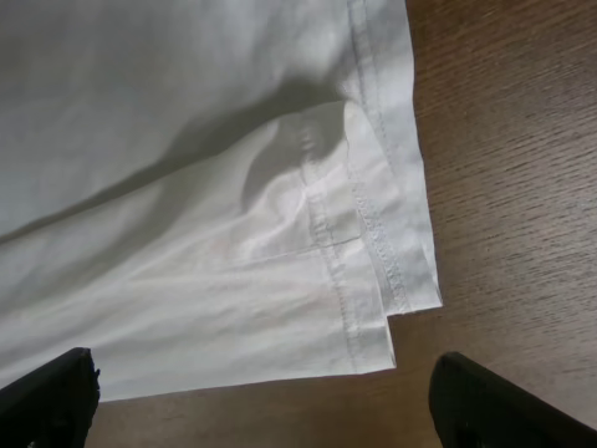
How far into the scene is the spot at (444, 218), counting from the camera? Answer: 19.0 cm
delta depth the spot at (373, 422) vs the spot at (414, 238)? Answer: 5.0 cm
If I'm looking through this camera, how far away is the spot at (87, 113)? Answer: 17.9 cm
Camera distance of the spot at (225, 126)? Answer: 17.8 cm
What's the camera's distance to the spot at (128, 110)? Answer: 17.7 cm
